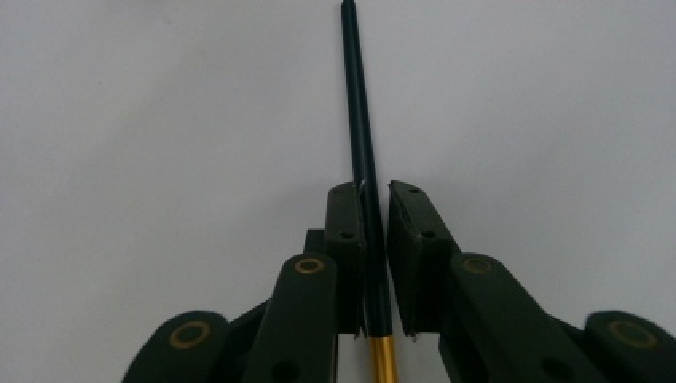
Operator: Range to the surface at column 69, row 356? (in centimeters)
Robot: 11.1 centimeters.
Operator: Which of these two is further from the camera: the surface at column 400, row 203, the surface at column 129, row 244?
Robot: The surface at column 129, row 244.
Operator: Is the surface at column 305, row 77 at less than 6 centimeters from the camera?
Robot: No.
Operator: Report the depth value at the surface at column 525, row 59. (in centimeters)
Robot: 11.5 centimeters.
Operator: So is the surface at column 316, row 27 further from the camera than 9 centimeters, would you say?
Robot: Yes.
